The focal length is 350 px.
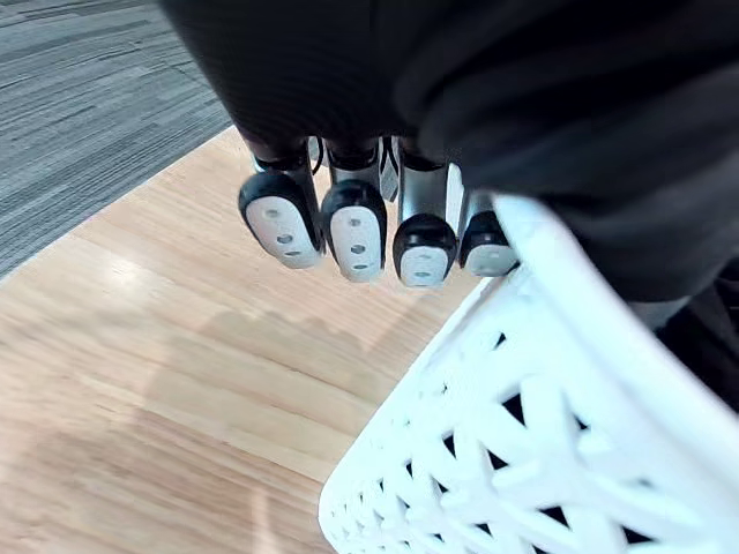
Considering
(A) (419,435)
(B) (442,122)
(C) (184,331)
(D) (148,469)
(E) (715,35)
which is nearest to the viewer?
(E) (715,35)

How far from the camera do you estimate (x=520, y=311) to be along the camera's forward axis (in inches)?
2.56

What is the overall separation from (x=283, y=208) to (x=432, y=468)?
73mm

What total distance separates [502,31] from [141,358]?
206 mm

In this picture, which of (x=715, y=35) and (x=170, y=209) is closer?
(x=715, y=35)

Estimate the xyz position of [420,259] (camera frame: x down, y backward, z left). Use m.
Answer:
(-0.008, -0.100, -0.012)

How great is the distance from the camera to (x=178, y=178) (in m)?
0.247

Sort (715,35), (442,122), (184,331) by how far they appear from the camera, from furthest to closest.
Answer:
(184,331) → (442,122) → (715,35)

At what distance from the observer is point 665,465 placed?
45 mm

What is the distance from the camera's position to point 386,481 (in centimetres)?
9.9

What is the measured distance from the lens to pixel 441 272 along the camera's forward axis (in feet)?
0.346

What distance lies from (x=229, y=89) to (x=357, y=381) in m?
0.177

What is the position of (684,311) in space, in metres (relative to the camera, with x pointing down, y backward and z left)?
(0.005, -0.070, -0.062)

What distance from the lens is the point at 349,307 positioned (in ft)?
0.777

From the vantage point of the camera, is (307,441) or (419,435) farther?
(307,441)

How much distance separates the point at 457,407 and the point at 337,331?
157 millimetres

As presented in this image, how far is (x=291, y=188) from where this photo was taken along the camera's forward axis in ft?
0.294

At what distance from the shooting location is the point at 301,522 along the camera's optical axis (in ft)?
0.550

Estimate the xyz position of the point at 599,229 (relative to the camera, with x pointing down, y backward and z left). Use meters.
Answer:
(-0.009, -0.052, -0.033)

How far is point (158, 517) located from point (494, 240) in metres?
0.182

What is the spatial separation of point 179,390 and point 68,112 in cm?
99.5

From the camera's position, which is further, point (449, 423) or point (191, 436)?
point (191, 436)

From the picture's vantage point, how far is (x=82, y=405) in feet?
0.535
